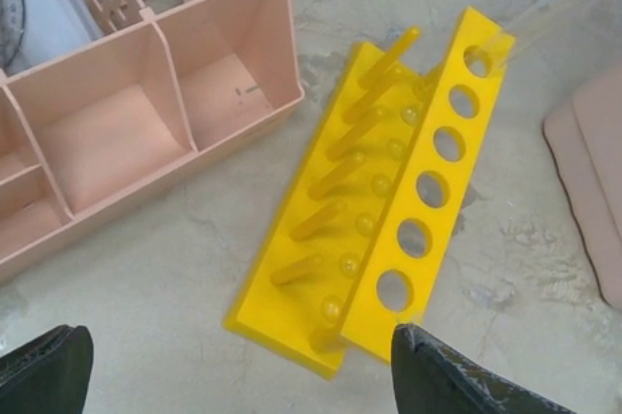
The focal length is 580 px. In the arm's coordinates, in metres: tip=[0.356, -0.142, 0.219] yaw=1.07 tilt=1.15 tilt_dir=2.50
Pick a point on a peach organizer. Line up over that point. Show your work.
Peach organizer: at (2, 157)
Spot straight below the gripper: (145, 381)
Error right in the image ~ -0.090 m
Error up in the image ~ 0.118 m
Image right, in the arm's axes = (cos(yaw), sin(yaw)) = (cos(1.07), sin(1.07)) = (0.480, 0.877)
Image up, in the arm's axes = (-sin(yaw), cos(yaw)) = (-0.877, 0.480)
Move = error right * image right + error up * image up = -0.090 * (0.480, 0.877) + 0.118 * (-0.877, 0.480) = (-0.147, -0.022) m
Target = tip + move = (0.356, -0.142) + (-0.147, -0.022) = (0.209, -0.164) m
Distance to move = sqrt((-0.147)**2 + (-0.022)**2) = 0.149 m
Lined up before the move (within 0.02 m)? 0.149 >= 0.02, so no
